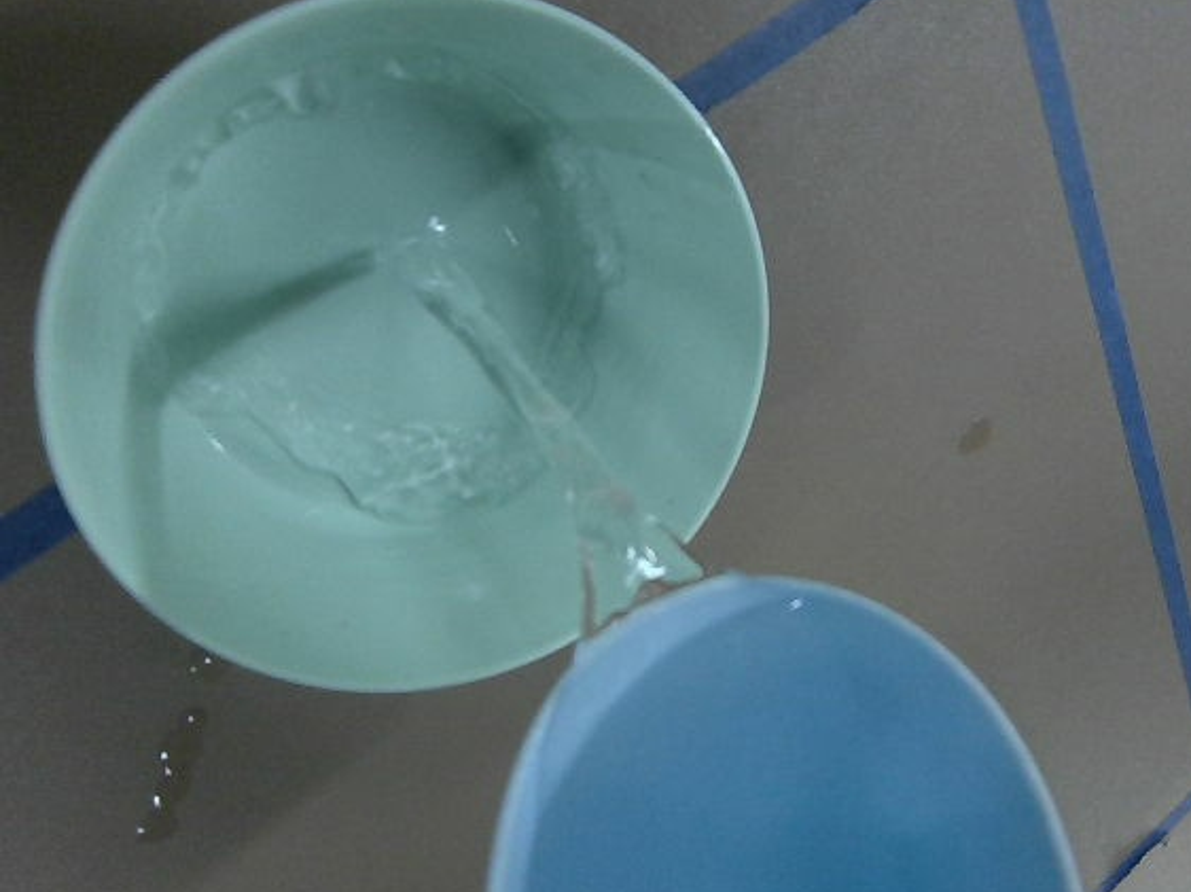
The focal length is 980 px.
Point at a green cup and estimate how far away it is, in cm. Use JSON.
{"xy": [289, 460], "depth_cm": 19.4}
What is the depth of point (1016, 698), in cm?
34.4
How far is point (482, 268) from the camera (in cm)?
20.2
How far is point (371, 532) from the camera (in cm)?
20.4
